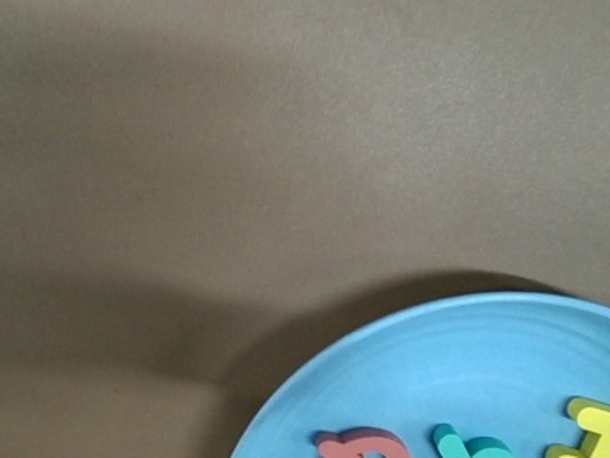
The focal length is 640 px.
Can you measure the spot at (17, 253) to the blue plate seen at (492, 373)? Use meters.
0.178m.
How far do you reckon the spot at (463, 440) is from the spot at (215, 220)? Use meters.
0.125m.
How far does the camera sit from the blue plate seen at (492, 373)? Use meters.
0.237m.
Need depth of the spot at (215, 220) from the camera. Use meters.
0.222m.
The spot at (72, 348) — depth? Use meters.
0.226m.
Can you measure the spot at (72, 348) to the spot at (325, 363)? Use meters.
0.094m.
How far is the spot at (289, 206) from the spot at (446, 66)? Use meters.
0.069m.
